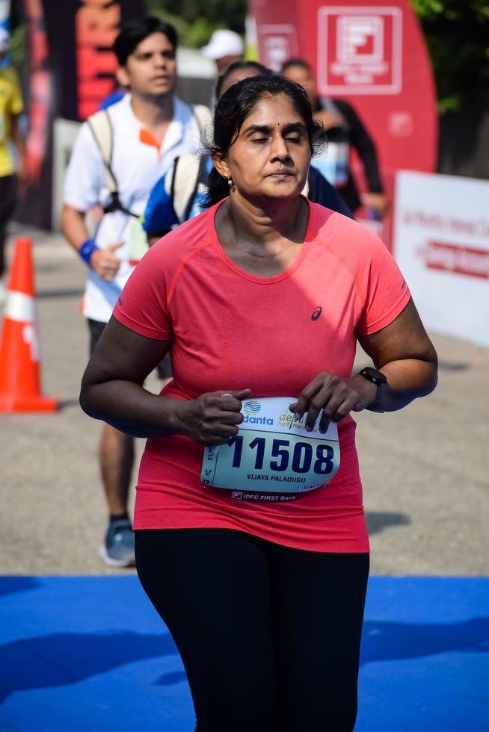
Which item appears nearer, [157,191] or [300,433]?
[300,433]

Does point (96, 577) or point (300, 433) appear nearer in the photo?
point (300, 433)

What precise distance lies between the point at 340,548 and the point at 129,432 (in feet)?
1.87

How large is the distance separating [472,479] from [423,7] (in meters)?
27.4

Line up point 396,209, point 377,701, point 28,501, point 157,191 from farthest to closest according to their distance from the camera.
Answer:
point 396,209 > point 28,501 > point 157,191 > point 377,701

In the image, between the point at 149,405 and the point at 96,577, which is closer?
the point at 149,405

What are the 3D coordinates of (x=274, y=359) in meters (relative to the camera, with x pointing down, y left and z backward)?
(-0.01, -0.07, -5.44)

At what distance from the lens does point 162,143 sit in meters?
10.3

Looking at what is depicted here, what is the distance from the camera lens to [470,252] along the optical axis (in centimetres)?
2178

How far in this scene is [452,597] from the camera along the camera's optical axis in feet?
31.2

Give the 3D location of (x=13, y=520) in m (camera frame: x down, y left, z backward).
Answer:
(0.75, 1.11, -11.76)

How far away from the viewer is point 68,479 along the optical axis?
13.3 meters

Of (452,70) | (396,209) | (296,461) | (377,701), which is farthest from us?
(452,70)

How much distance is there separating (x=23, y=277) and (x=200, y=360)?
10857 millimetres

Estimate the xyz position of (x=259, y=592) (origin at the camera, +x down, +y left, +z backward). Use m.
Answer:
(0.50, -0.03, -5.42)

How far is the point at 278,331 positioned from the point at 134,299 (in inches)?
14.9

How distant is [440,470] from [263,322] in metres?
8.51

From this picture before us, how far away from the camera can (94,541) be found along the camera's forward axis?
11.2m

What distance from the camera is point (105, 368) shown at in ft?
18.8

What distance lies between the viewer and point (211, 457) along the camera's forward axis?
5452 mm

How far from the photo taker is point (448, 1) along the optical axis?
133 ft

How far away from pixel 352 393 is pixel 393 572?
17.6 feet

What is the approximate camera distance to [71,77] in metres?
34.9
